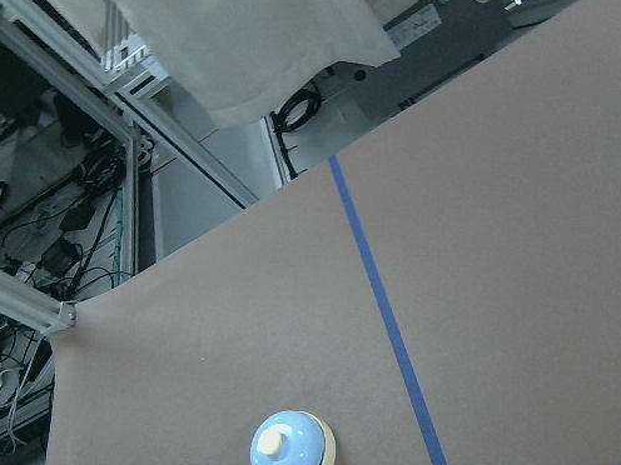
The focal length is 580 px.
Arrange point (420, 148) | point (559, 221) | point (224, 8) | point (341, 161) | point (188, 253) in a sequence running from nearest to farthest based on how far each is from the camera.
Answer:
point (559, 221) → point (420, 148) → point (341, 161) → point (188, 253) → point (224, 8)

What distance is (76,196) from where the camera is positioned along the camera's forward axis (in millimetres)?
2552

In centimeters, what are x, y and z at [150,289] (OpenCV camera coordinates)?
(-18.5, 6.6, 68.3)

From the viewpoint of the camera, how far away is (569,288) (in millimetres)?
411

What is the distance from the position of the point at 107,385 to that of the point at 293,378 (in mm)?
244

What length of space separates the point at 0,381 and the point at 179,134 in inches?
52.67

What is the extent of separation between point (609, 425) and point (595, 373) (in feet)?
0.12

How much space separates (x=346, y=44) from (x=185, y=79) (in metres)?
0.32

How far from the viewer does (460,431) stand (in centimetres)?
39.8

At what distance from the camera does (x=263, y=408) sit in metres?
0.51

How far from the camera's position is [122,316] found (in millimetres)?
684

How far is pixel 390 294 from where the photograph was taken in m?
0.50

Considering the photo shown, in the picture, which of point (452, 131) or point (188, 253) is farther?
point (188, 253)

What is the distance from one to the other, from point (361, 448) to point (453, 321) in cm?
12.0

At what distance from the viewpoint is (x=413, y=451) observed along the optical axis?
0.41 meters

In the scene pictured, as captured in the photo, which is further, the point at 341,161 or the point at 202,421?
the point at 341,161

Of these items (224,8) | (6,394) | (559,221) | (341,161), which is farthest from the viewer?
(6,394)

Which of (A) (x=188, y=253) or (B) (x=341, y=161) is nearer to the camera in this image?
(B) (x=341, y=161)

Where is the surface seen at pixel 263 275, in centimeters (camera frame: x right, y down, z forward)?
(-4.8, 4.4, 59.6)

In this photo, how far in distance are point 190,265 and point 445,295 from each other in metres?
0.32

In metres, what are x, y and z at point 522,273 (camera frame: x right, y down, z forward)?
(0.163, 0.031, 0.439)

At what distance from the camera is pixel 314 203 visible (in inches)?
24.09

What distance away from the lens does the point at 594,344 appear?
381mm
